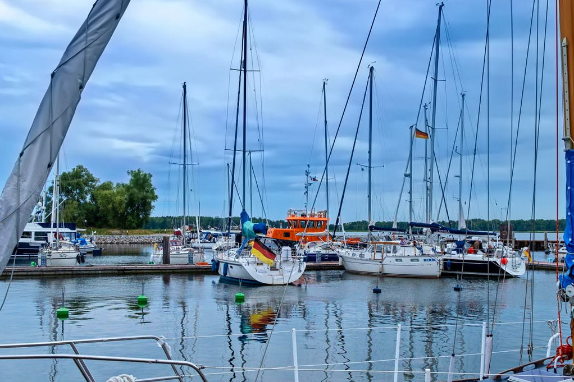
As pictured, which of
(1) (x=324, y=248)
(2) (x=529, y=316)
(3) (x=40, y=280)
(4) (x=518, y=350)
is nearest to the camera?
(4) (x=518, y=350)

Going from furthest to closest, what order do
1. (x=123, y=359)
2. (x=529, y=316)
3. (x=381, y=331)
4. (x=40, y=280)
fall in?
(x=40, y=280), (x=529, y=316), (x=381, y=331), (x=123, y=359)

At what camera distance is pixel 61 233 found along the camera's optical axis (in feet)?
238

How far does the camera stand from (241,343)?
941 inches

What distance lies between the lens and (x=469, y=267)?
5074cm

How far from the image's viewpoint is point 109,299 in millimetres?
36127

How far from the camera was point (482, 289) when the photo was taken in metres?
43.9

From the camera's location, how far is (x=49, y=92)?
648cm

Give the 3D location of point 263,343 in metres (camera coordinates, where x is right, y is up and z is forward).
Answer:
(-0.92, -6.03, 23.48)

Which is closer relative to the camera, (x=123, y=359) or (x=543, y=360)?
(x=123, y=359)

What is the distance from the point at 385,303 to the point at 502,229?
46.5m

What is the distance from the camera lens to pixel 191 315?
30.8 meters

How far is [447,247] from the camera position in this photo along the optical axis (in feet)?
195

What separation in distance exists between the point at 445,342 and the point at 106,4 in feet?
69.0

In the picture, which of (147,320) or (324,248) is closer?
(147,320)

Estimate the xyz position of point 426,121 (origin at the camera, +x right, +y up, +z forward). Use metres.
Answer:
(13.61, 6.76, 58.17)

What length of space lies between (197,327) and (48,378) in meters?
9.93

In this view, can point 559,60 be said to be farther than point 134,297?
No

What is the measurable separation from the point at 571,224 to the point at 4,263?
776 centimetres

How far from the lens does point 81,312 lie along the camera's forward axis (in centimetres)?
3099

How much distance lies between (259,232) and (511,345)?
29603 mm

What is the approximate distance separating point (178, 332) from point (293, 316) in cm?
753

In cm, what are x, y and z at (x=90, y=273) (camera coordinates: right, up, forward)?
(-1615, -682, 4923)
